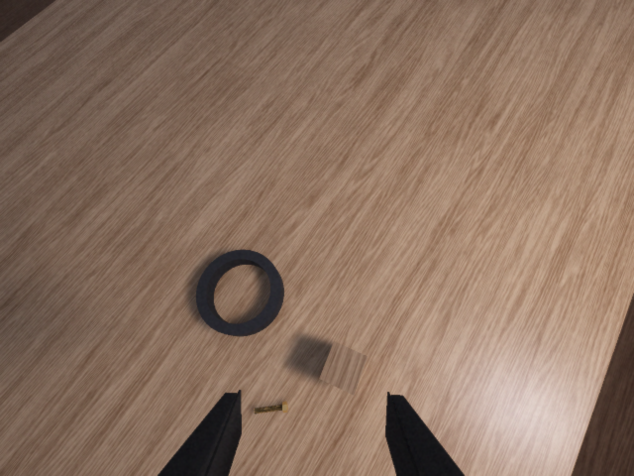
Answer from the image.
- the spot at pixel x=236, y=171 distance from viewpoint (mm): 454
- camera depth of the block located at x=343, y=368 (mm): 302
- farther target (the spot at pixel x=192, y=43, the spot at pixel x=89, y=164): spot at pixel x=192, y=43
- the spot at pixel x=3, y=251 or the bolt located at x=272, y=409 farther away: spot at pixel x=3, y=251
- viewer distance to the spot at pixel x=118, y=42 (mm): 567
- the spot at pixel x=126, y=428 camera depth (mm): 342
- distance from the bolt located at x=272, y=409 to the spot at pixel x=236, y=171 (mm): 311
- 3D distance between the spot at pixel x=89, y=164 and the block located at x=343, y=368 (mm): 471
